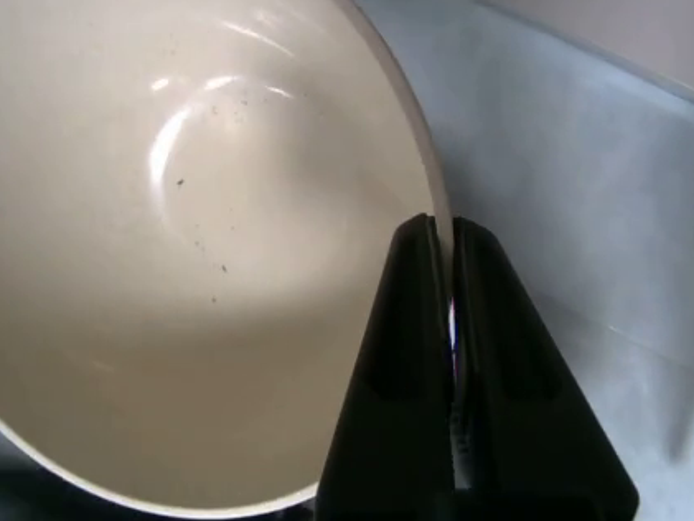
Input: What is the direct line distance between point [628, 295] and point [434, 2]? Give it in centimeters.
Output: roughly 40.0 centimeters
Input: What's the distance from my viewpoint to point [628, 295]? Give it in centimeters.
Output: roughly 59.7 centimeters
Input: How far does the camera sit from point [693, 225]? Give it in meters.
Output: roughly 0.564 meters
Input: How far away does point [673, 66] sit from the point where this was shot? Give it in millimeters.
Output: roughly 455 millimeters
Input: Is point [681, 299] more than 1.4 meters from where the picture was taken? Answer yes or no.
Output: no
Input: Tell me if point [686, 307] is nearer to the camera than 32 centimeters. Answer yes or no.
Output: no
